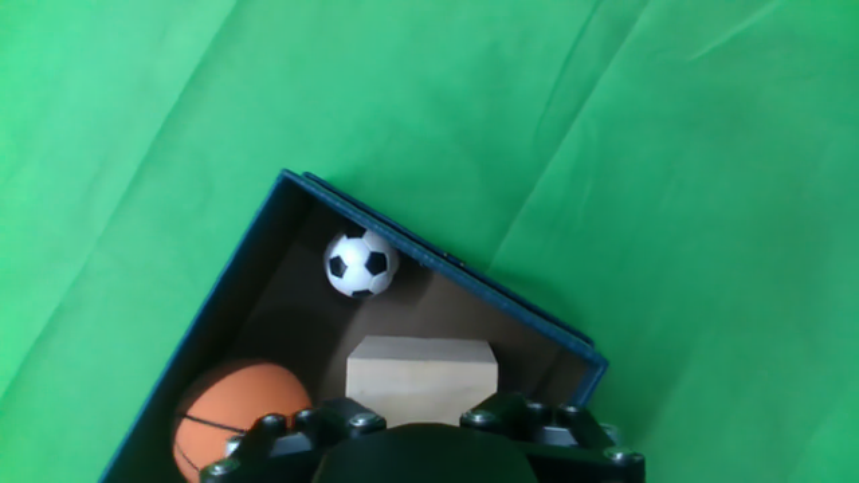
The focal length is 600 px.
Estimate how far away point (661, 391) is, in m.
0.303
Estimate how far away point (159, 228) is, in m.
0.308
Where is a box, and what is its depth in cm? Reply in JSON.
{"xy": [275, 315], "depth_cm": 30.3}
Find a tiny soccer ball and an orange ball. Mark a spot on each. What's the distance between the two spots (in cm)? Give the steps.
Tiny soccer ball: at (363, 259), depth ≈ 26.6 cm
Orange ball: at (248, 389), depth ≈ 25.4 cm
Offset across the image ≈ 7.1 cm
Depth offset = 26.6 - 25.4 = 1.2 cm
Straight-line distance = sqrt(offset across the image^2 + depth offset^2) = sqrt(7.1^2 + 1.2^2) = 7.2 cm
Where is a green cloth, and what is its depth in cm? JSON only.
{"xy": [607, 142], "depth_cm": 30.4}
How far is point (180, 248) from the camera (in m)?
0.308
